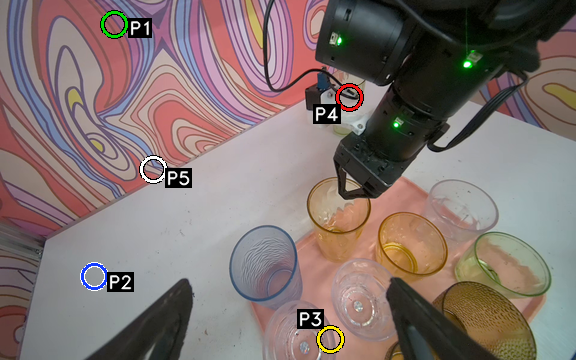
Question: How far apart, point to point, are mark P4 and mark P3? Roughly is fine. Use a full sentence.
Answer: The Euclidean distance from mark P4 to mark P3 measures 27 centimeters.

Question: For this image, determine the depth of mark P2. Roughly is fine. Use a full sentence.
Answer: The camera is separated from mark P2 by 42 centimeters.

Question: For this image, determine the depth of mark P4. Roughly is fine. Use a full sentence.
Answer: The distance between the lens and mark P4 is 25 centimeters.

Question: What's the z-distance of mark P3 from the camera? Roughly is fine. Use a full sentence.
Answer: Mark P3 appears at a camera distance of 23 centimeters.

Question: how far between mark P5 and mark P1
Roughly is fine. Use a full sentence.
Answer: From mark P5 to mark P1 it is 33 centimeters.

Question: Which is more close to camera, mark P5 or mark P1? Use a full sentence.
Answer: Looking at mark P5 and mark P1, what sits nearer the lens is mark P1.

